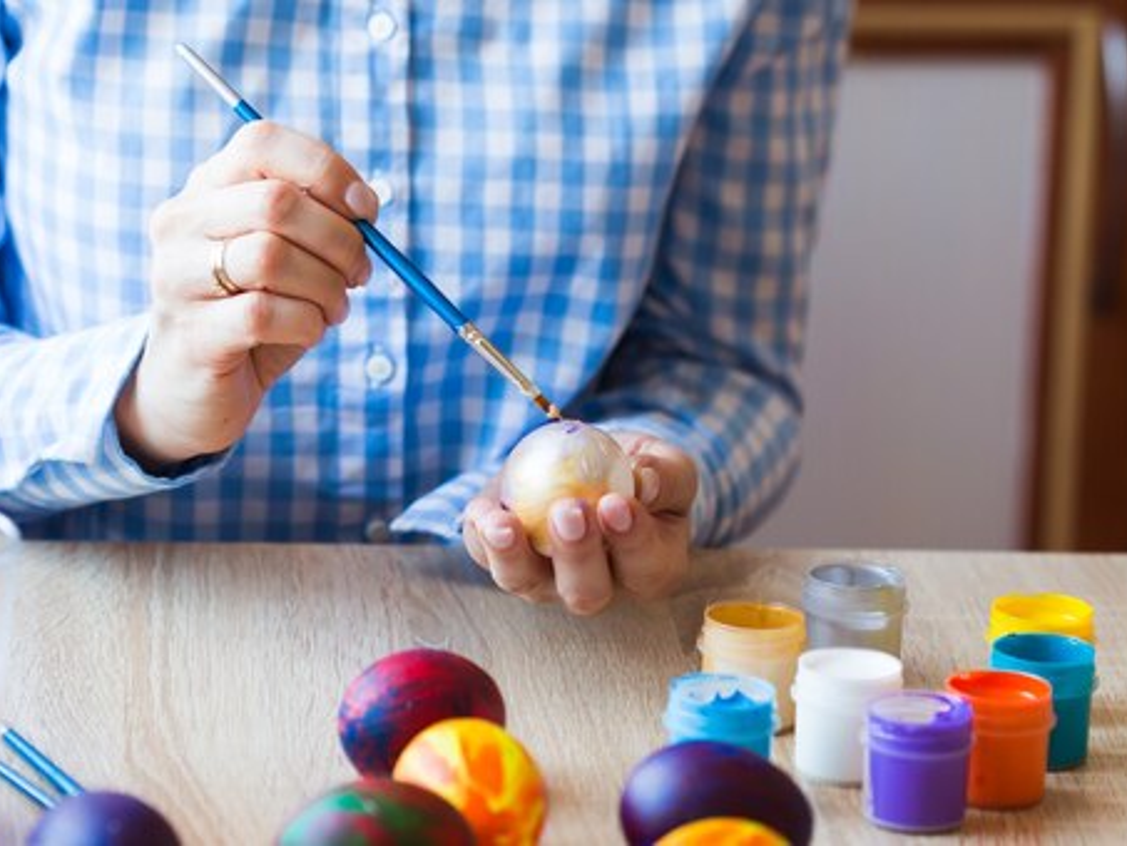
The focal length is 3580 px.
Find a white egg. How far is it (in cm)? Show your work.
Pixel: (561, 474)
Opposite edges: (503, 503), (618, 444)
Size in pixels = √((618 − 503)² + (503 − 444)²) = 129 px
Physical size ≈ 4.6 cm
Depth = focal length × physical size / size in pixels = 3580 × 4.6 / 129 = 127.7 cm
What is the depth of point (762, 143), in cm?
156.4
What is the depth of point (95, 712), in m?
1.215
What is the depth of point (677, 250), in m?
1.583
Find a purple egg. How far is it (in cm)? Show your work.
Pixel: (411, 702)
Opposite edges: (339, 732), (486, 673)
Size in pixels = √((486 − 339)² + (732 − 673)²) = 158 px
Physical size ≈ 5.1 cm
Depth = focal length × physical size / size in pixels = 3580 × 5.1 / 158 = 115.6 cm
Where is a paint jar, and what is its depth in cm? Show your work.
Pixel: (837, 710)
Opposite edges: (814, 780), (857, 650)
Size in pixels = √((857 − 814)² + (780 − 650)²) = 137 px
Physical size ≈ 4.4 cm
Depth = focal length × physical size / size in pixels = 3580 × 4.4 / 137 = 115.0 cm
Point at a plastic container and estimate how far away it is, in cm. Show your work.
Pixel: (1063, 680)
Opposite edges: (1033, 633), (1083, 762)
Size in pixels = √((1083 − 1033)² + (762 − 633)²) = 138 px
Physical size ≈ 4.6 cm
Depth = focal length × physical size / size in pixels = 3580 × 4.6 / 138 = 119.3 cm
